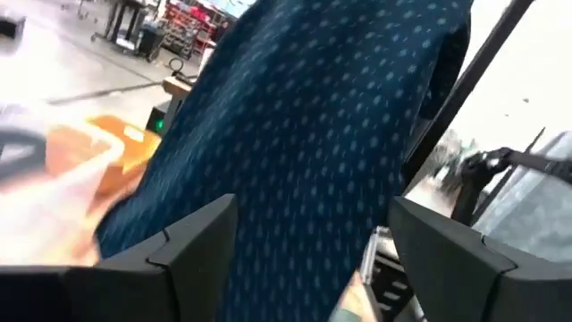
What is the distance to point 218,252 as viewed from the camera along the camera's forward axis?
86 millimetres

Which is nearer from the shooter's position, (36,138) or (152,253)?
(152,253)

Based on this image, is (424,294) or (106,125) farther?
(106,125)

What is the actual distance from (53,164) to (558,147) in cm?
294.2

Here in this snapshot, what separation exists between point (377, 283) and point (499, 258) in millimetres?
945

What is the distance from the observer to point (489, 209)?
2.53 meters

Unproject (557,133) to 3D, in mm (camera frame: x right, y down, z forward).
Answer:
(2110, -234, 2242)

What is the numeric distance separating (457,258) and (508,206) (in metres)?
2.92

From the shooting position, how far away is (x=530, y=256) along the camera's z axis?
0.06 meters

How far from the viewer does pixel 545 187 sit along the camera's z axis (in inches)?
84.62

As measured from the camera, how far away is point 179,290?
0.06 m

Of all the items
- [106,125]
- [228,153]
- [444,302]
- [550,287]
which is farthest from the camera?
[106,125]

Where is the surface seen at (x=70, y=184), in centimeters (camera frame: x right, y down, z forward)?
(-24.4, 2.4, 32.1)

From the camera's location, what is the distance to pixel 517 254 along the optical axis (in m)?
0.06

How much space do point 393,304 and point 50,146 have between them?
979 mm

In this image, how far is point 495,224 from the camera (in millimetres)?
2384

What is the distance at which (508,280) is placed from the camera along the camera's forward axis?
0.06 meters
